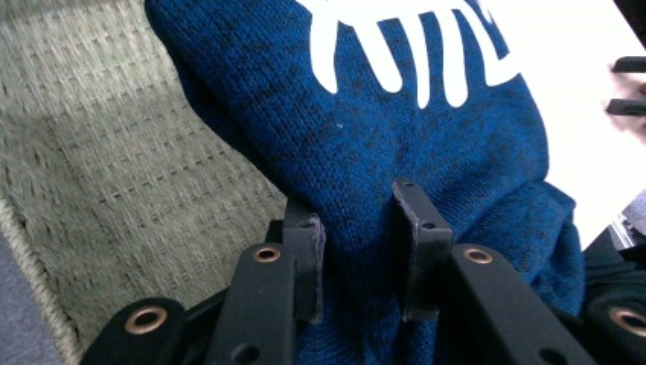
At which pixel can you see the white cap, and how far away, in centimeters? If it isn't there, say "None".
None
Say the depth of the point at (593,341). Measure in centimeters. Leave out the unit.
5.8
From the camera's point of view, is the point at (236,105) or the point at (201,131) farther away?
point at (201,131)
